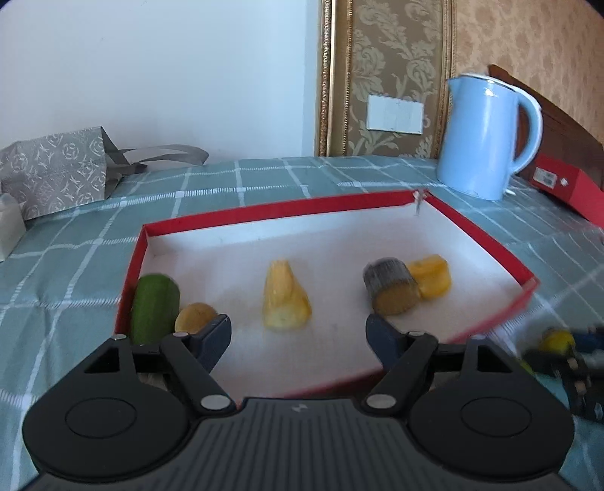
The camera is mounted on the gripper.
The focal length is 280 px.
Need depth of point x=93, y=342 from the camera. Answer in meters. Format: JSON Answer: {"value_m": 0.160}
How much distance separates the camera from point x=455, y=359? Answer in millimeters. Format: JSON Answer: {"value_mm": 81}
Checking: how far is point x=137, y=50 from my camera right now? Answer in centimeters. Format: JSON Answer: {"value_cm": 46.9}
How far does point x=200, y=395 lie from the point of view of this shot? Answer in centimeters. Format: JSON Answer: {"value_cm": 6.2}
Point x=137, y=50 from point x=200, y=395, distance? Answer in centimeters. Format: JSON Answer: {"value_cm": 75.8}
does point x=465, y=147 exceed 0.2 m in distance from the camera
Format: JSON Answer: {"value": true}
